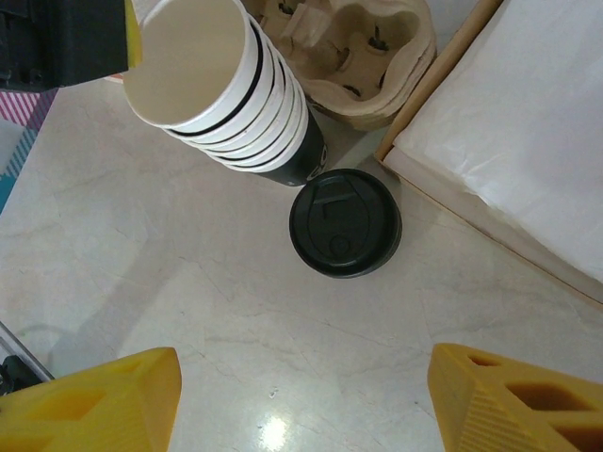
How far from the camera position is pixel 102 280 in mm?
474

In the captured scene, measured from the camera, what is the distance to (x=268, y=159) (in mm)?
279

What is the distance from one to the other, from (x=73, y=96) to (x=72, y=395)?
0.600 meters

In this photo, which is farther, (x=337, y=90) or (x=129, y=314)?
(x=129, y=314)

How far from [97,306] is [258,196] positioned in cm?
26.1

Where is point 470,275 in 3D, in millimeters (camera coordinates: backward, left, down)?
(-318, -150, 42)

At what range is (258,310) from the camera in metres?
0.387

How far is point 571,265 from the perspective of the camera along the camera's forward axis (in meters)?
0.256

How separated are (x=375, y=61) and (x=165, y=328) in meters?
0.361

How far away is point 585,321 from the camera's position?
0.932ft

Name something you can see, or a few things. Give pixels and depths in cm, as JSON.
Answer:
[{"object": "shallow cardboard box", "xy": [509, 132], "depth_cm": 27.3}]

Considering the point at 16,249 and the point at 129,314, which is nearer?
the point at 129,314

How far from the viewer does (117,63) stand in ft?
0.607

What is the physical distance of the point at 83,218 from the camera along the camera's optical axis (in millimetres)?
502

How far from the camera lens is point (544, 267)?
26.0cm

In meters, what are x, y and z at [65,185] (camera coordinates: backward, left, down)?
(-0.525, 0.331, -0.059)

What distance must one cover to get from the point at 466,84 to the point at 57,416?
1.099 feet

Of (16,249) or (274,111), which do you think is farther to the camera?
(16,249)
